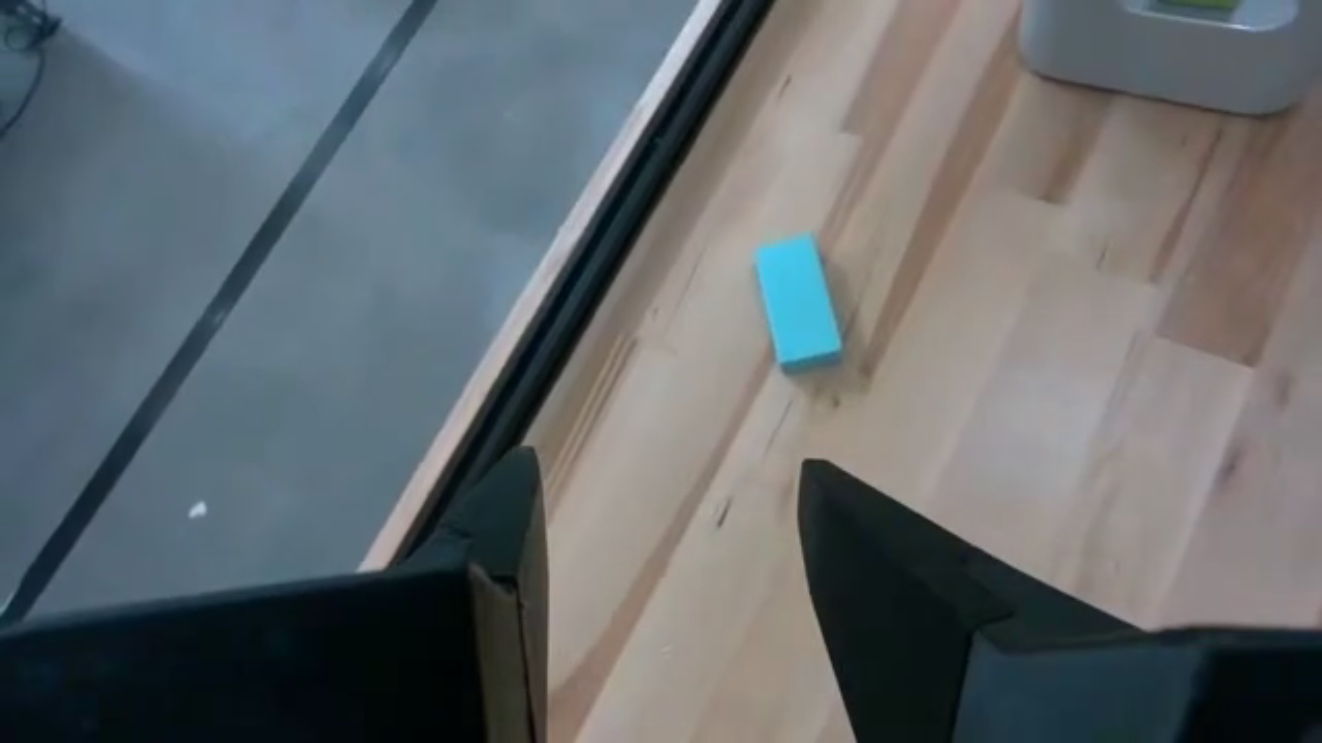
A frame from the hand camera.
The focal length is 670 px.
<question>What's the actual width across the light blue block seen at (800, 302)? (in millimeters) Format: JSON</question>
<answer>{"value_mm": 31}</answer>
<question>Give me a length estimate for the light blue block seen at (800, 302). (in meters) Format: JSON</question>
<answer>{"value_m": 0.063}</answer>
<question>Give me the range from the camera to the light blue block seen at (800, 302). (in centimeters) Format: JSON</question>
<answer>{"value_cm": 30.7}</answer>
